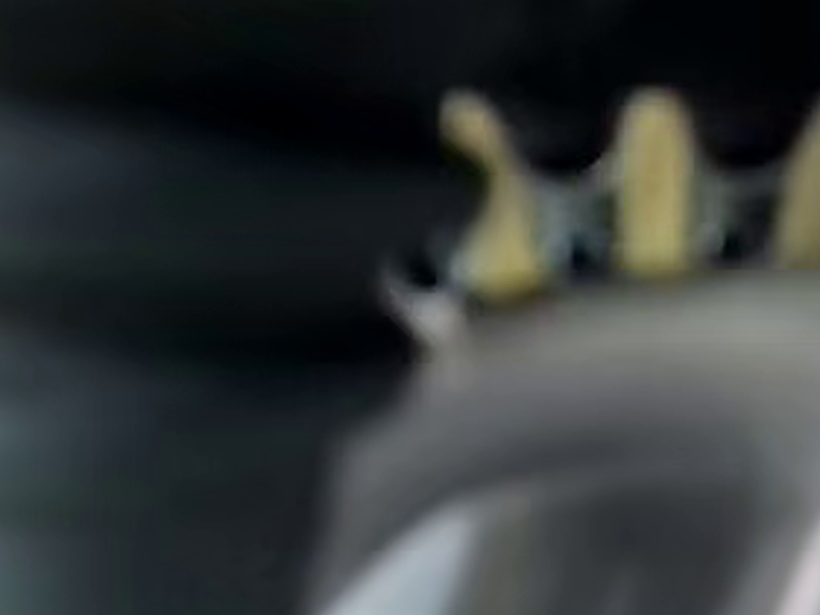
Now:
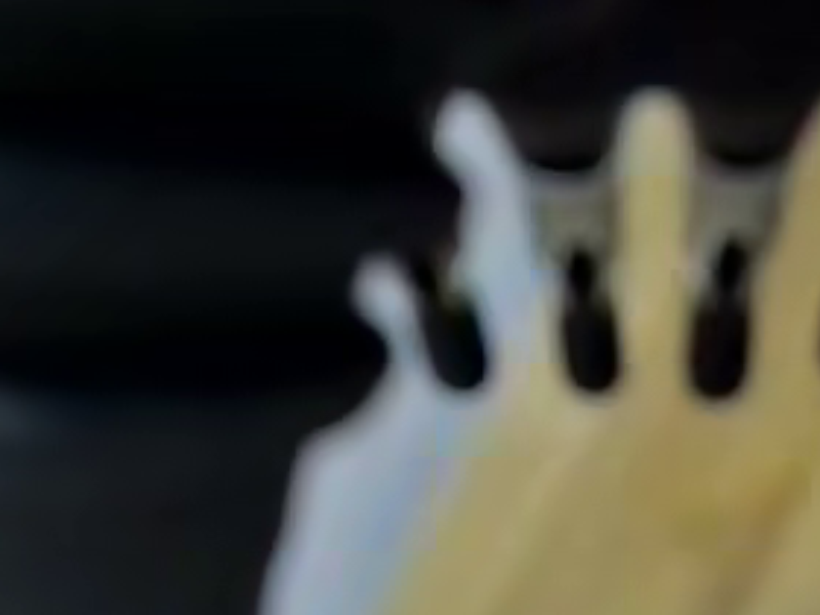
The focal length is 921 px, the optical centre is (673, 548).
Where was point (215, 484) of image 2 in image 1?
on the gripper
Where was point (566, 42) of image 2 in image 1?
on the gripper
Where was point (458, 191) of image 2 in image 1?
on the gripper
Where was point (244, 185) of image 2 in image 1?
on the gripper
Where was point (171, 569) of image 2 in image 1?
on the gripper
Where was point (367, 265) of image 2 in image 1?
on the gripper
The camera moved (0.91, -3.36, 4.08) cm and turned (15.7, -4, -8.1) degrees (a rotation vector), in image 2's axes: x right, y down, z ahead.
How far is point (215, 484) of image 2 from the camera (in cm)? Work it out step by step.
In image 1: it moves with the camera, so can't triangulate
Depth by eye ~ 6.1 cm
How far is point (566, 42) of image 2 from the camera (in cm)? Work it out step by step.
In image 1: it moves with the camera, so can't triangulate
Depth by eye ~ 6.7 cm
